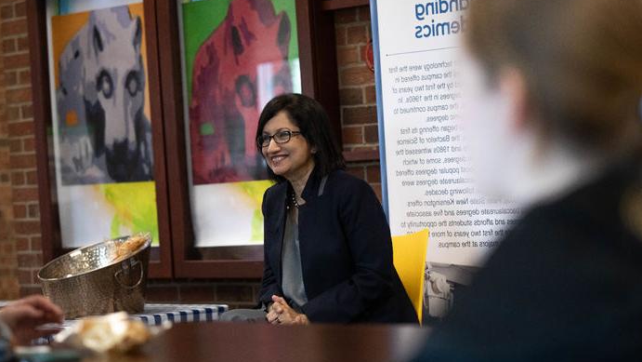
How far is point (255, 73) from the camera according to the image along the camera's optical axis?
4.93 meters

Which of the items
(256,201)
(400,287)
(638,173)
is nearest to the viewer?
(638,173)

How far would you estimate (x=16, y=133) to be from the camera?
5.77 m

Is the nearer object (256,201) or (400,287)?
(400,287)

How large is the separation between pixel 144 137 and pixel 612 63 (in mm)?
4471

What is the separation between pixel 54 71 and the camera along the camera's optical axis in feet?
18.1

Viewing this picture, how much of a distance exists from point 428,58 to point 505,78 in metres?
3.08

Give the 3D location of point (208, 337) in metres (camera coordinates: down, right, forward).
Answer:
(0.32, -0.23, 2.03)

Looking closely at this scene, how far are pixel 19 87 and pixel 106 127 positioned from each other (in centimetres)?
73

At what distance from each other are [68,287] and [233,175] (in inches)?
63.1

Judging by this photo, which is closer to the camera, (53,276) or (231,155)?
(53,276)

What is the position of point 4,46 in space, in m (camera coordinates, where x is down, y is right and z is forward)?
(-0.79, -1.86, 5.77)

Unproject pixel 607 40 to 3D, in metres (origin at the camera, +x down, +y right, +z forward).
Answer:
(-0.14, 0.28, 0.97)

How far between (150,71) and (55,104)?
739mm

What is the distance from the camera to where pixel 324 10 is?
4.71m

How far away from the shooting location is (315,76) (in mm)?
4653

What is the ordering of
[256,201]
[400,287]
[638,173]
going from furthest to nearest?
1. [256,201]
2. [400,287]
3. [638,173]

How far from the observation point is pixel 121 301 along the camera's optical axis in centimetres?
365

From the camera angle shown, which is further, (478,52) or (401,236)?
(401,236)

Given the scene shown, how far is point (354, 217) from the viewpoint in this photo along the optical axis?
11.2 ft

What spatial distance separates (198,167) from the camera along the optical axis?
5.14 meters

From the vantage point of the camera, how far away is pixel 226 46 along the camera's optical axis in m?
5.00

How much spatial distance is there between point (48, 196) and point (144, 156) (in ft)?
2.17
